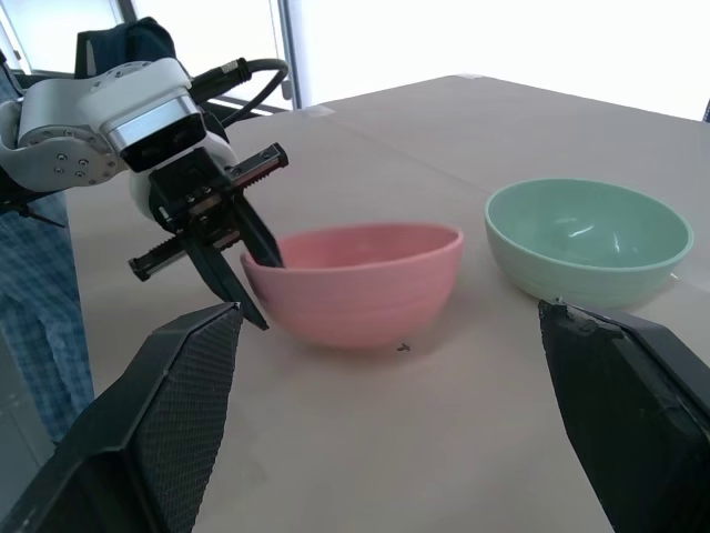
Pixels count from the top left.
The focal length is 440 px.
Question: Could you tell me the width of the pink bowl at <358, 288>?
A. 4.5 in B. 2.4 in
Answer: A

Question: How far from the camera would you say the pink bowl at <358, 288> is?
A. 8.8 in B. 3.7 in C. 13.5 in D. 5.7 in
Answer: A

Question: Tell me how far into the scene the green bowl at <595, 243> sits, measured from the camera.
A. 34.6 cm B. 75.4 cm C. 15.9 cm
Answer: A

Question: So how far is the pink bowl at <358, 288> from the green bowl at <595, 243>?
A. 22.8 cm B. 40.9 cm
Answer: A

